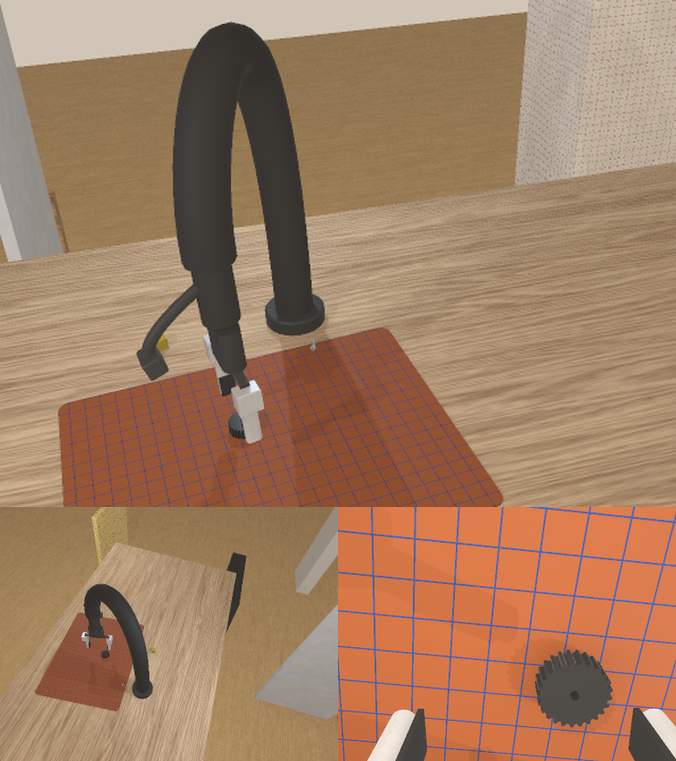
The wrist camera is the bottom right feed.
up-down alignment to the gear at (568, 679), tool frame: up by 0.1 inches
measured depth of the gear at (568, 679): 6.3 inches
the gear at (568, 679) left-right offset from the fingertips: right by 0.9 inches
